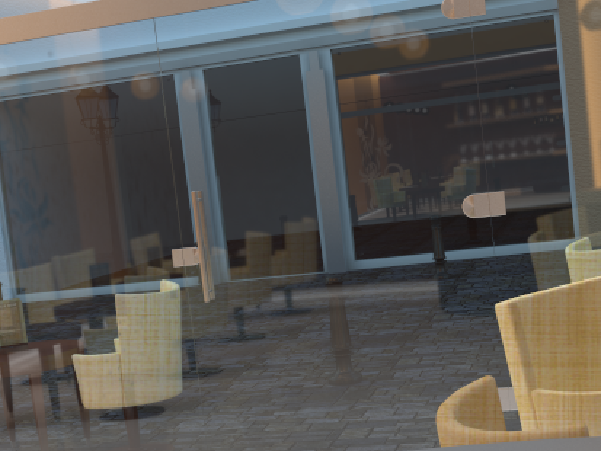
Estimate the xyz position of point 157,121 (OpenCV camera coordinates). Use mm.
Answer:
(-776, -566, 7025)

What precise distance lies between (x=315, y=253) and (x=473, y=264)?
82 centimetres

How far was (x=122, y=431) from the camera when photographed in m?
7.20

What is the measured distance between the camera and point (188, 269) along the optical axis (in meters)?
7.05

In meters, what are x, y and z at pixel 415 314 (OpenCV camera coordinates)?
(0.59, 0.47, 6.81)

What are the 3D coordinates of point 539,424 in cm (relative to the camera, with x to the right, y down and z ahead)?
(89, 75, 497)

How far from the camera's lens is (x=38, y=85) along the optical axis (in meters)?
7.15

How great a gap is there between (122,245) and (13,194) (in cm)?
71

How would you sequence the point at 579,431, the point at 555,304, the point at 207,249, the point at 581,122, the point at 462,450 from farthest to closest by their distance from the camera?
the point at 207,249, the point at 581,122, the point at 555,304, the point at 579,431, the point at 462,450

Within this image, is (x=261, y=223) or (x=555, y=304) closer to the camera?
(x=555, y=304)

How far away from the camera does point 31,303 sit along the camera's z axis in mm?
7256

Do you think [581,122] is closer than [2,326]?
Yes

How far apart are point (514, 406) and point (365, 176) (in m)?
1.40

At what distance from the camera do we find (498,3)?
6.62 m

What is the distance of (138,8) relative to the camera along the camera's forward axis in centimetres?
699

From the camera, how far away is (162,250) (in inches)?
278

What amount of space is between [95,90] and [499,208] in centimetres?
226

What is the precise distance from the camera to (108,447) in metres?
7.22

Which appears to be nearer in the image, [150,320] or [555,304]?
[555,304]

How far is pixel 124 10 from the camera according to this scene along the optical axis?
7009 mm

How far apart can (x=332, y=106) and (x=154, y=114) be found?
97cm

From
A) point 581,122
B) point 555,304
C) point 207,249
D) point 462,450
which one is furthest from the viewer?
point 207,249

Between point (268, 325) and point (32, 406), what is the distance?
58.8 inches
